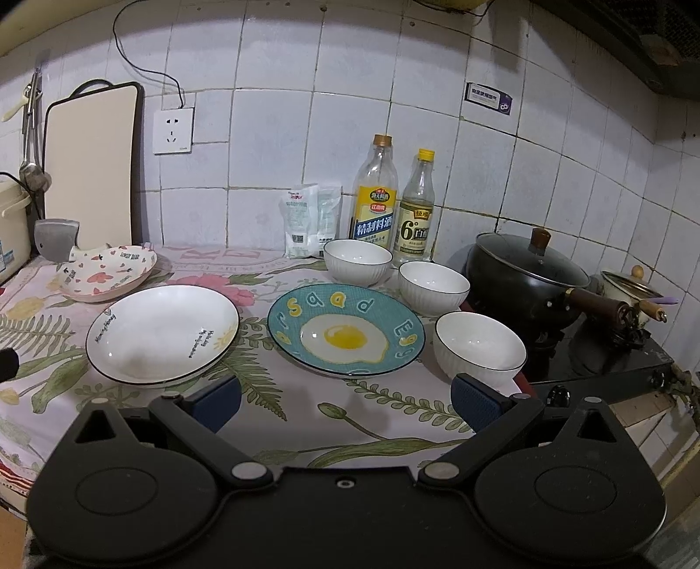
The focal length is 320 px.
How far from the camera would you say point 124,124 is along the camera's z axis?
45.9 centimetres

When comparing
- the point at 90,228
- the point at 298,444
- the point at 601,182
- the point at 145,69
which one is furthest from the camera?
the point at 601,182

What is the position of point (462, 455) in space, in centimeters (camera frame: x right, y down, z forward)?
(2.5, 3.3, 6.1)

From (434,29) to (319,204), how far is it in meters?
0.450

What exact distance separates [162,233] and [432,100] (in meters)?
0.628

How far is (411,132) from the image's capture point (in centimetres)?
58.1

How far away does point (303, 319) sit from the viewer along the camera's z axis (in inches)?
17.36

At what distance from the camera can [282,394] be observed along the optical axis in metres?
0.328

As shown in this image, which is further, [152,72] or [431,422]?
[152,72]

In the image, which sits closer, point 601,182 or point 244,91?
point 244,91

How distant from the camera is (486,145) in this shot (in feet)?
1.981

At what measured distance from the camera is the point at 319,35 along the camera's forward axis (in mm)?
458

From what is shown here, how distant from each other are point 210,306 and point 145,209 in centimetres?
36.3

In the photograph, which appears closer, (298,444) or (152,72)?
(298,444)

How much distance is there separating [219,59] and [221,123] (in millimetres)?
136

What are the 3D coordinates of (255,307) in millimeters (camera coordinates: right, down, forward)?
(-131, 7, 466)

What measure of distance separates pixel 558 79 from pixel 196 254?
0.928 metres

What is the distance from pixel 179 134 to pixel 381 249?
0.457m

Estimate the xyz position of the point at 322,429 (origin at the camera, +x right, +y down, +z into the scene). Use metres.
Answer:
(-0.022, 0.121, 0.297)

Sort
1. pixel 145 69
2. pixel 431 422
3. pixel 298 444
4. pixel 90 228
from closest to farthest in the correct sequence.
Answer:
pixel 298 444 < pixel 431 422 < pixel 145 69 < pixel 90 228

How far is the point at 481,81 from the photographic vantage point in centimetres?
52.7

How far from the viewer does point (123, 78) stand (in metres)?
0.424

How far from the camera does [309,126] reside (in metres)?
0.554
